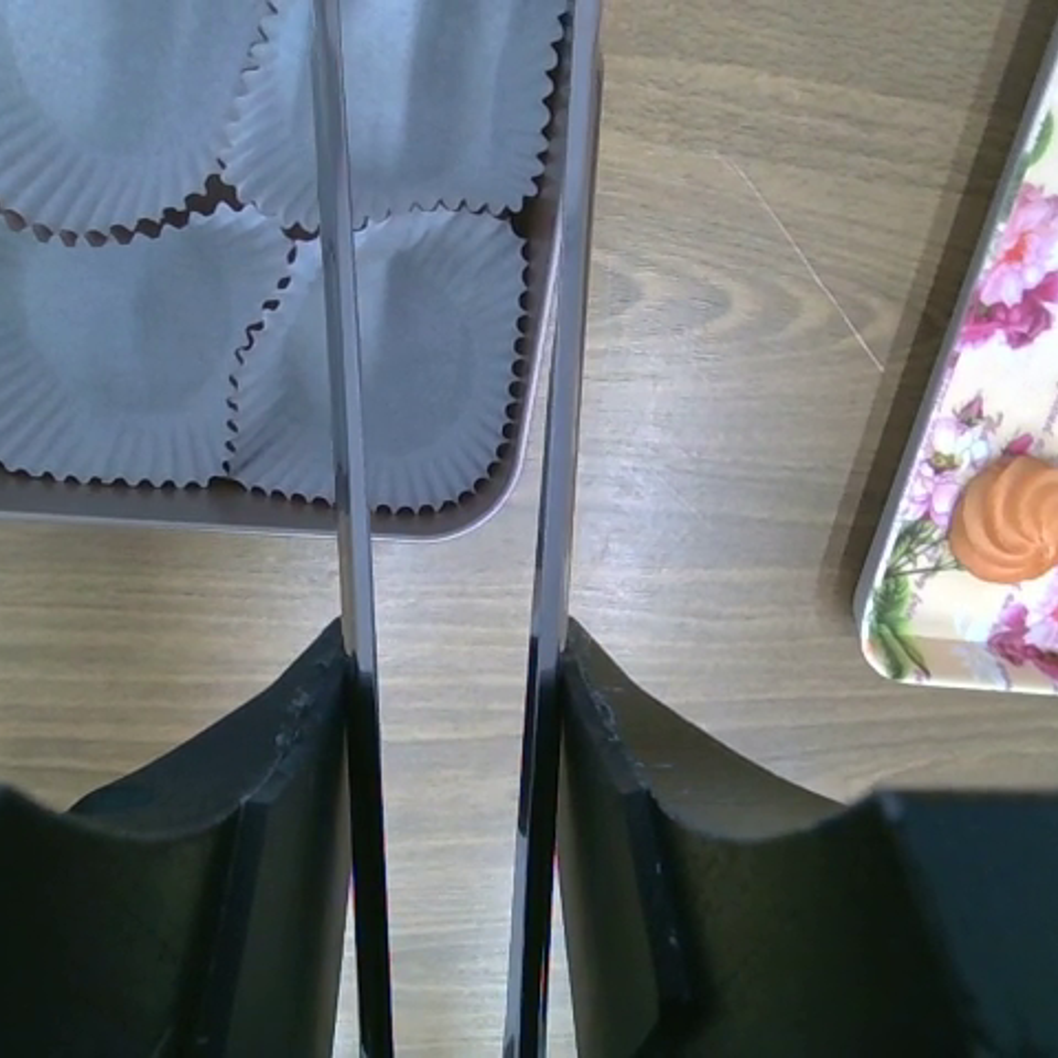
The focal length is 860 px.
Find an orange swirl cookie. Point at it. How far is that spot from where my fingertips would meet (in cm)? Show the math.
Where the fingertips would meet: pixel (455, 638), depth ≈ 14.9 cm
Orange swirl cookie: pixel (1019, 516), depth ≈ 25.6 cm
Forward = object depth - fingertip depth = 25.6 - 14.9 = 10.7 cm
Right of the fingertips ≈ 16.8 cm
Down from the fingertips ≈ -2.3 cm
Distance = √(forward² + right² + down²) = √(10.7² + 16.8² + (-2.3)²) = 20.1 cm
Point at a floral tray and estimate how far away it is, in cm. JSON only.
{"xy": [1054, 351], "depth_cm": 25.2}
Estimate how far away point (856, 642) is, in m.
0.28
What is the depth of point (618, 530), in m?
0.26
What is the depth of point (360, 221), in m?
0.19
